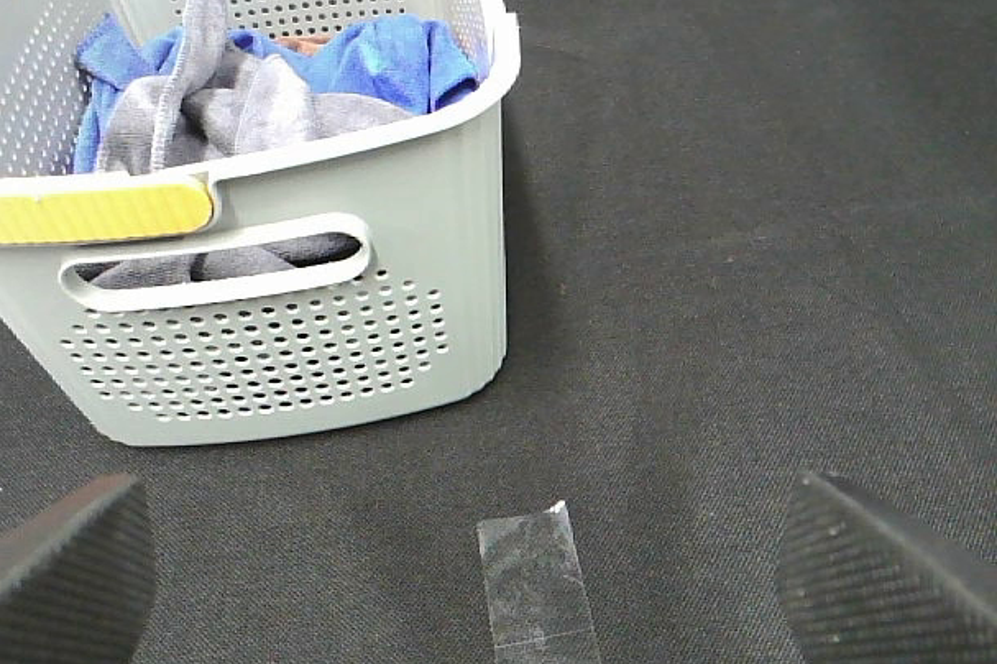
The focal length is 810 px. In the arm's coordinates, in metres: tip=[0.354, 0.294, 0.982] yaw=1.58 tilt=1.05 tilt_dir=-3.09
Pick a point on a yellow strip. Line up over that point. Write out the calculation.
Yellow strip: at (79, 214)
Spot straight below the gripper: below the picture
Offset right in the picture ≈ -0.138 m
Offset up in the picture ≈ 0.155 m
Picture right, in the arm's axes = (cos(yaw), sin(yaw)) = (cos(1.58), sin(1.58)) = (-0.009, 1.000)
Picture up, in the arm's axes = (-sin(yaw), cos(yaw)) = (-1.000, -0.009)
Move = offset right · picture right + offset up · picture up = -0.138 · (-0.009, 1.000) + 0.155 · (-1.000, -0.009) = (-0.154, -0.139) m
Goal = tip + move = (0.354, 0.294) + (-0.154, -0.139) = (0.200, 0.155) m
Length of the move = √((-0.154)² + (-0.139)²) = 0.207 m
Lined up already (within 0.02 m)? 0.207 ≥ 0.02, so no
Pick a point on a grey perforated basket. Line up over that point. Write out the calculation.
Grey perforated basket: at (276, 347)
Spot straight below the gripper: below the picture
Offset right in the picture ≈ -0.095 m
Offset up in the picture ≈ 0.172 m
Picture right, in the arm's axes = (cos(yaw), sin(yaw)) = (cos(1.58), sin(1.58)) = (-0.009, 1.000)
Picture up, in the arm's axes = (-sin(yaw), cos(yaw)) = (-1.000, -0.009)
Move = offset right · picture right + offset up · picture up = -0.095 · (-0.009, 1.000) + 0.172 · (-1.000, -0.009) = (-0.171, -0.097) m
Goal = tip + move = (0.354, 0.294) + (-0.171, -0.097) = (0.183, 0.197) m
Length of the move = √((-0.171)² + (-0.097)²) = 0.197 m
Lined up already (within 0.02 m)? 0.197 ≥ 0.02, so no
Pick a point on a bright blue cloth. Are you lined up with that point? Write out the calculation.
Bright blue cloth: at (391, 51)
Spot straight below the gripper: below the picture
Offset right in the picture ≈ -0.055 m
Offset up in the picture ≈ 0.401 m
Picture right, in the arm's axes = (cos(yaw), sin(yaw)) = (cos(1.58), sin(1.58)) = (-0.009, 1.000)
Picture up, in the arm's axes = (-sin(yaw), cos(yaw)) = (-1.000, -0.009)
Move = offset right · picture right + offset up · picture up = -0.055 · (-0.009, 1.000) + 0.401 · (-1.000, -0.009) = (-0.401, -0.059) m
Goal = tip + move = (0.354, 0.294) + (-0.401, -0.059) = (-0.047, 0.235) m
Length of the move = √((-0.401)² + (-0.059)²) = 0.405 m
Lined up (within 0.02 m)? 0.405 ≥ 0.02, so no
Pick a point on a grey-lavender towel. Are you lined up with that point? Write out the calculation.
Grey-lavender towel: at (260, 112)
Spot straight below the gripper: below the picture
Offset right in the picture ≈ -0.121 m
Offset up in the picture ≈ 0.322 m
Picture right, in the arm's axes = (cos(yaw), sin(yaw)) = (cos(1.58), sin(1.58)) = (-0.009, 1.000)
Picture up, in the arm's axes = (-sin(yaw), cos(yaw)) = (-1.000, -0.009)
Move = offset right · picture right + offset up · picture up = -0.121 · (-0.009, 1.000) + 0.322 · (-1.000, -0.009) = (-0.321, -0.124) m
Goal = tip + move = (0.354, 0.294) + (-0.321, -0.124) = (0.033, 0.170) m
Length of the move = √((-0.321)² + (-0.124)²) = 0.344 m
Lined up (within 0.02 m)? 0.344 ≥ 0.02, so no
